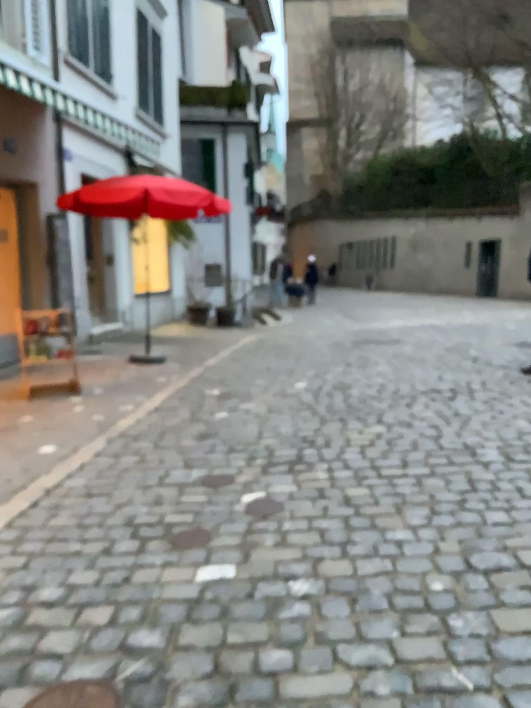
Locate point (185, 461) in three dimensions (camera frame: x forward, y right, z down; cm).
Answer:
(374, -49, 72)

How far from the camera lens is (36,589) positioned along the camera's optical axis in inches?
92.7

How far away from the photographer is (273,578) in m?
2.35

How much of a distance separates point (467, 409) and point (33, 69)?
4.26m

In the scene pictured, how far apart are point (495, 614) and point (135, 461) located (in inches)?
92.5

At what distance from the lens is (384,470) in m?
3.44

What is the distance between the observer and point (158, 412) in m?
4.84

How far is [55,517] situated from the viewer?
3.00m

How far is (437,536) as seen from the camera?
2.61 meters

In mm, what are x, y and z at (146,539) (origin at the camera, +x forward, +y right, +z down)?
(2734, -538, 881)

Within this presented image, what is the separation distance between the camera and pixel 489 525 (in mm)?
2684

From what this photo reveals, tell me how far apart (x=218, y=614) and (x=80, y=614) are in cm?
51

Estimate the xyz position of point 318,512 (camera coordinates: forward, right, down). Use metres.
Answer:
(2.95, 0.26, 0.82)

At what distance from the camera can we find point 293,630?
2010mm

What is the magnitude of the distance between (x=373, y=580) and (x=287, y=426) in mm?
2167

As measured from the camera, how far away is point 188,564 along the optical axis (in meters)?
2.49

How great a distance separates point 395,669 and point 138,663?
80cm
